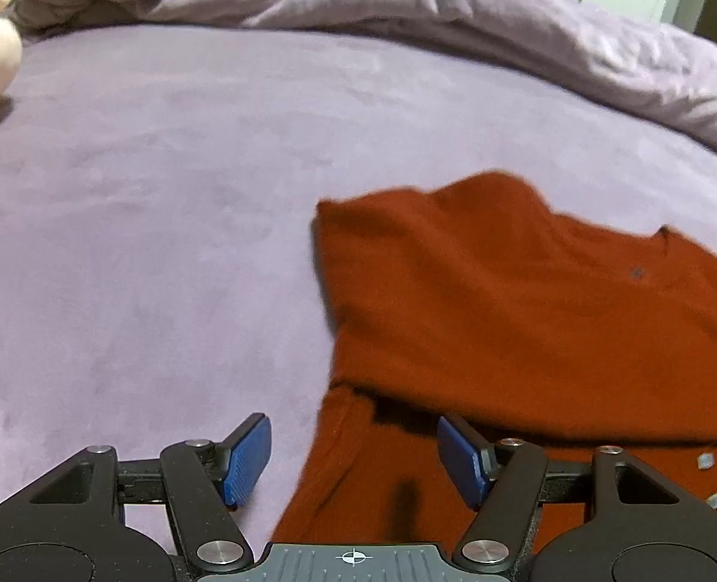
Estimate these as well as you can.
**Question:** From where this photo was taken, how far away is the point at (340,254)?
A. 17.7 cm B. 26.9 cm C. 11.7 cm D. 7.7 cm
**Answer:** B. 26.9 cm

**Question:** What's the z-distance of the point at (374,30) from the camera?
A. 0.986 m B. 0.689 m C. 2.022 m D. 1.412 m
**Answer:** B. 0.689 m

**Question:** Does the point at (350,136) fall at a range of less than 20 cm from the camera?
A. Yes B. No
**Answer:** B. No

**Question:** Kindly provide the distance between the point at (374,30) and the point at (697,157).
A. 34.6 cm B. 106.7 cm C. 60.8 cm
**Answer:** C. 60.8 cm

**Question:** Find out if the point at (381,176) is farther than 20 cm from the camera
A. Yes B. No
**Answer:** A. Yes

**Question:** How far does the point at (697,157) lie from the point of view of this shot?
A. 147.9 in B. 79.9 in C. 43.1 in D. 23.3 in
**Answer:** D. 23.3 in

